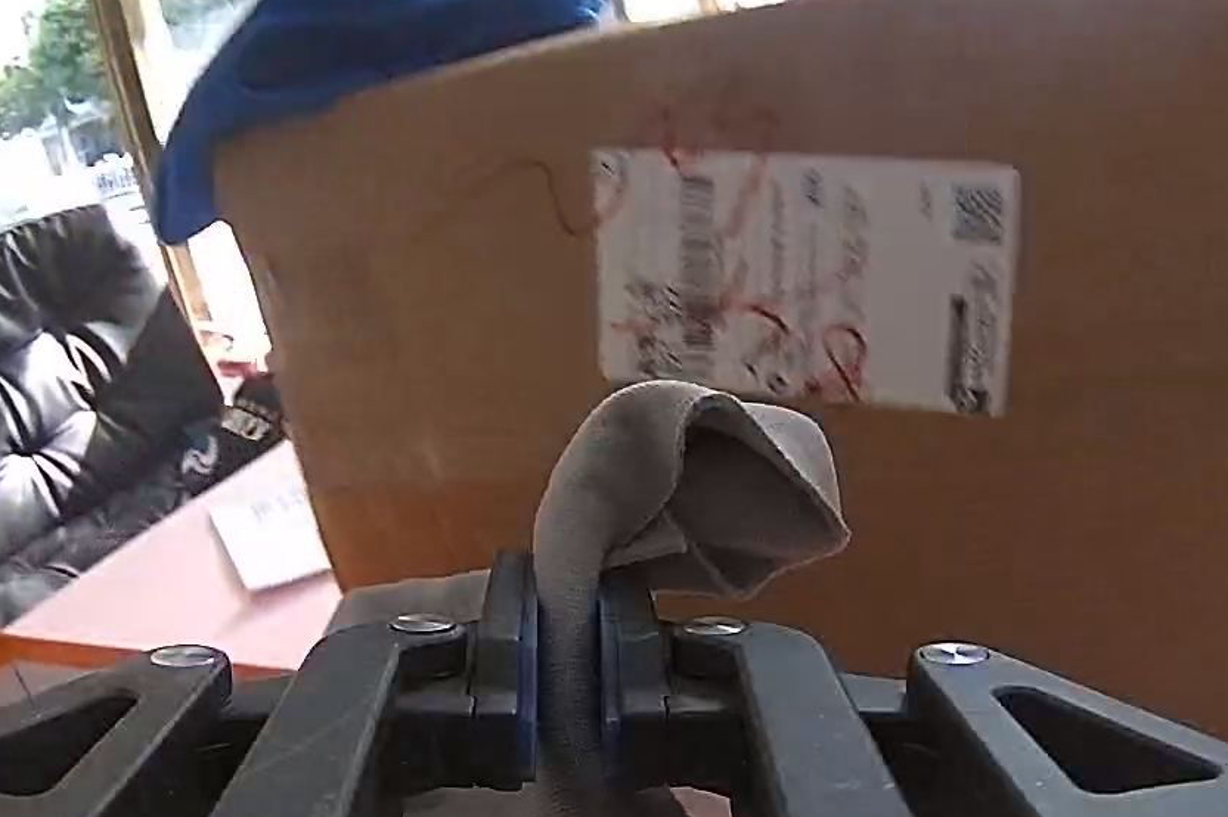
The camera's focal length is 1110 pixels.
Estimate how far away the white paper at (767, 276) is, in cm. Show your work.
Actual size ≈ 13.0 cm
Edge pixels: (598, 267), (1013, 290)
Size in the image = √((1013 − 598)² + (290 − 267)²) = 416 px
Depth = focal length × actual size / size in the image = 1110 × 13.0 / 416 = 34.7 cm
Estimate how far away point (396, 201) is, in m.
0.376
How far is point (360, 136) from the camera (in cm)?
37.4
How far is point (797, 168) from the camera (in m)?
0.321
